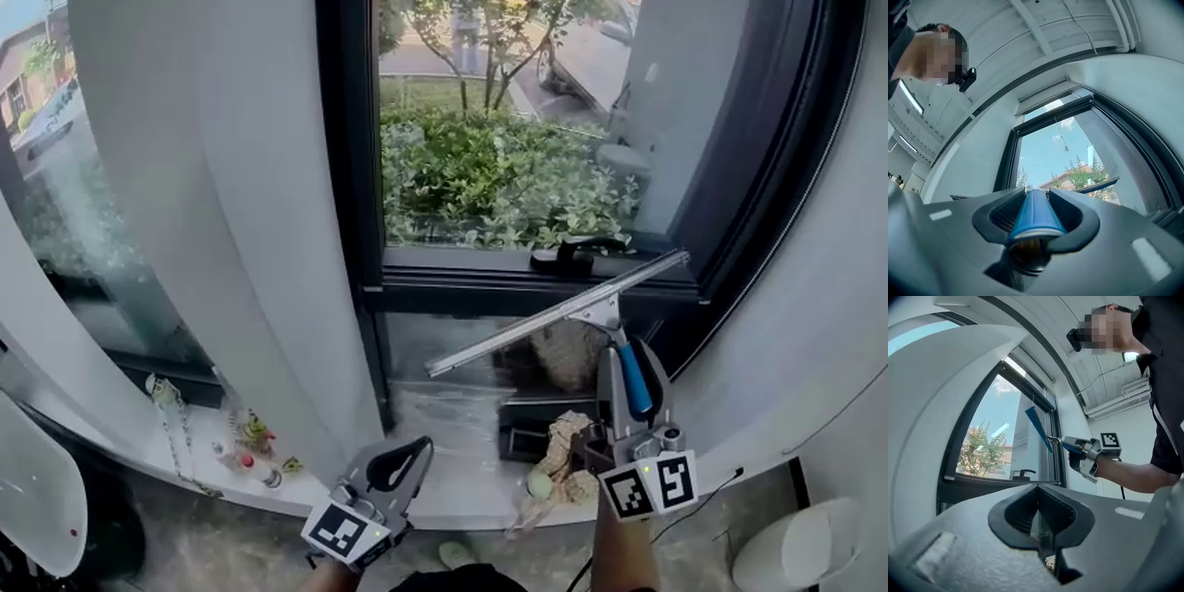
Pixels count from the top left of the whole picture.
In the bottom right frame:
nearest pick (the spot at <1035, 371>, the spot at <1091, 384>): spot at <1035, 371>
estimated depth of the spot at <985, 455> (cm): 41.6
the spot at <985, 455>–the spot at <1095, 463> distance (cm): 47.3
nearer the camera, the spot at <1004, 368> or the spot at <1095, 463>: spot at <1095, 463>
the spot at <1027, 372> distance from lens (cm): 77.8
